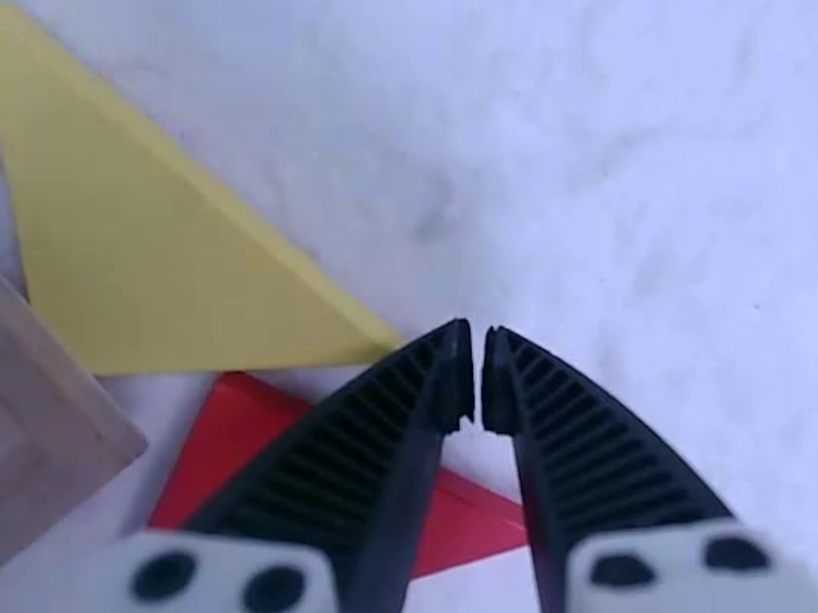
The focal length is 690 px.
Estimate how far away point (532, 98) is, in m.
0.130
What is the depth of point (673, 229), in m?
0.134
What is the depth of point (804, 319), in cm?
13.6
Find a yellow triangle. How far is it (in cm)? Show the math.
Pixel: (138, 249)
Endpoints: (58, 337), (204, 167)
Size in pixels = √((204 − 58)² + (337 − 167)²) = 224 px
Physical size ≈ 4.2 cm
Depth = focal length × physical size ÷ size in pixels = 690 × 4.2 ÷ 224 = 12.9 cm
